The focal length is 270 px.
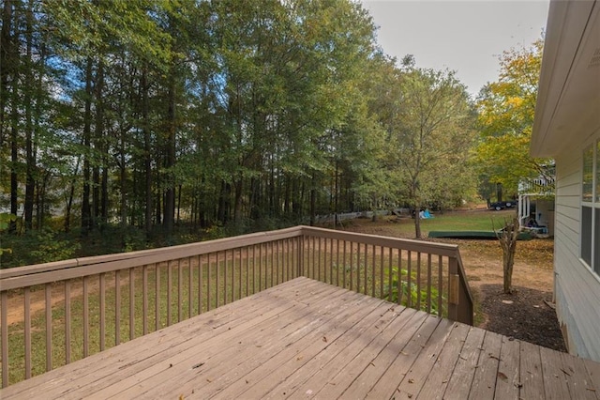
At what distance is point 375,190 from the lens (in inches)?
521

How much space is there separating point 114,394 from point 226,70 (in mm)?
7871

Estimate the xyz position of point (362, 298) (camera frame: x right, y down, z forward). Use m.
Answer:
(0.72, 1.13, 3.17)

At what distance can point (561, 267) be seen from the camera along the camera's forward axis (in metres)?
4.52

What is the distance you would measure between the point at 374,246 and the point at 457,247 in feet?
2.68

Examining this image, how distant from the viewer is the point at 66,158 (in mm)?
6789

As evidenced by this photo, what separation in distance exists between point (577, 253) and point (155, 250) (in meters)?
4.63

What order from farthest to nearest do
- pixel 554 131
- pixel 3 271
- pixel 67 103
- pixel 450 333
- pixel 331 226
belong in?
pixel 331 226, pixel 67 103, pixel 554 131, pixel 450 333, pixel 3 271

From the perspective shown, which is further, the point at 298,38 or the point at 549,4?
the point at 298,38

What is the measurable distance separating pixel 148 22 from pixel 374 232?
37.8ft

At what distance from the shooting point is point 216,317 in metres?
2.72

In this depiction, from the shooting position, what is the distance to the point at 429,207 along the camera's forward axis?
854 inches

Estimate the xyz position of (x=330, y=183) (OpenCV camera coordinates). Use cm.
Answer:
(181, -97, 1630)

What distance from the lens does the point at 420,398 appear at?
1628 mm

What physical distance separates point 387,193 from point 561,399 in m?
12.8

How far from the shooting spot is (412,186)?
1147cm

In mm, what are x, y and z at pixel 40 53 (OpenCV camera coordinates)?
(-5897, -3317, 6250)

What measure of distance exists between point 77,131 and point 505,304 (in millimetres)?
10541

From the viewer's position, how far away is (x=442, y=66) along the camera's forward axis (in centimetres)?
999

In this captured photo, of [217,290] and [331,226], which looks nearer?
[217,290]

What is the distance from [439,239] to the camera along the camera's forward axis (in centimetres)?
1119

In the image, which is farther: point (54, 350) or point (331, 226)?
point (331, 226)

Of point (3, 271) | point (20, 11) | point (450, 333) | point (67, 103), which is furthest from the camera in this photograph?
point (67, 103)
